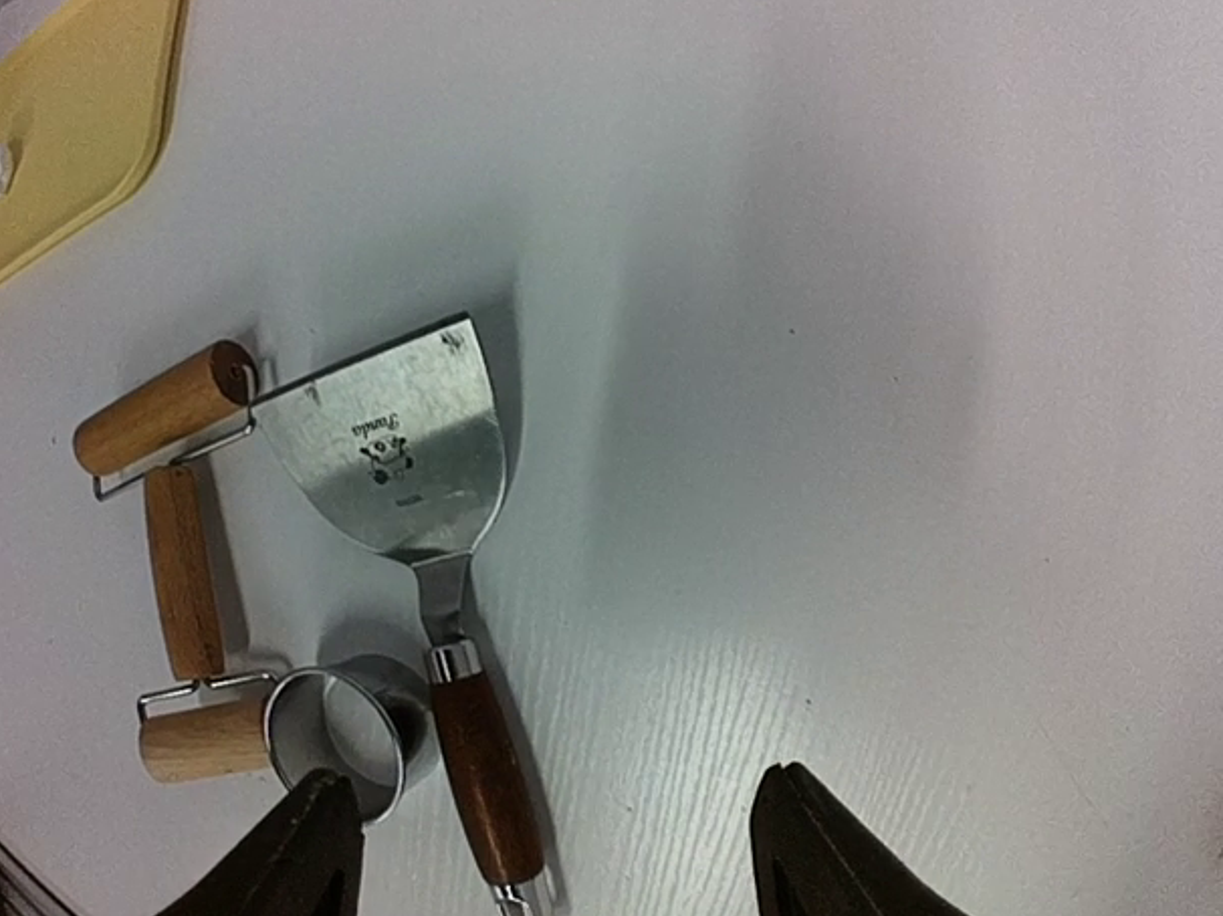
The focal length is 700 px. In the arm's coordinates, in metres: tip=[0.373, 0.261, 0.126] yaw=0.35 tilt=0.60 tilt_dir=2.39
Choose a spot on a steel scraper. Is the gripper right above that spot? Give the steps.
Steel scraper: at (396, 461)
Going straight down, the gripper lands at: (686, 634)
Error right in the image ~ -0.095 m
Error up in the image ~ 0.057 m
Image right, in the arm's axes = (cos(yaw), sin(yaw)) = (cos(0.35), sin(0.35)) = (0.939, 0.343)
Image up, in the arm's axes = (-sin(yaw), cos(yaw)) = (-0.343, 0.939)
Move = error right * image right + error up * image up = -0.095 * (0.939, 0.343) + 0.057 * (-0.343, 0.939) = (-0.109, 0.021) m
Target = tip + move = (0.373, 0.261) + (-0.109, 0.021) = (0.264, 0.282) m
Length of the move = sqrt((-0.109)**2 + 0.021**2) = 0.111 m
Lined up (within 0.02 m)? 0.111 >= 0.02, so no
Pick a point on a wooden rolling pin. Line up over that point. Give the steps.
Wooden rolling pin: at (184, 567)
Going straight down, the gripper lands at: (686, 634)
Error right in the image ~ -0.199 m
Error up in the image ~ 0.014 m
Image right, in the arm's axes = (cos(yaw), sin(yaw)) = (cos(0.35), sin(0.35)) = (0.939, 0.343)
Image up, in the arm's axes = (-sin(yaw), cos(yaw)) = (-0.343, 0.939)
Move = error right * image right + error up * image up = -0.199 * (0.939, 0.343) + 0.014 * (-0.343, 0.939) = (-0.192, -0.055) m
Target = tip + move = (0.373, 0.261) + (-0.192, -0.055) = (0.181, 0.206) m
Length of the move = sqrt((-0.192)**2 + (-0.055)**2) = 0.200 m
Lined up to begin with (within 0.02 m)? 0.200 >= 0.02, so no
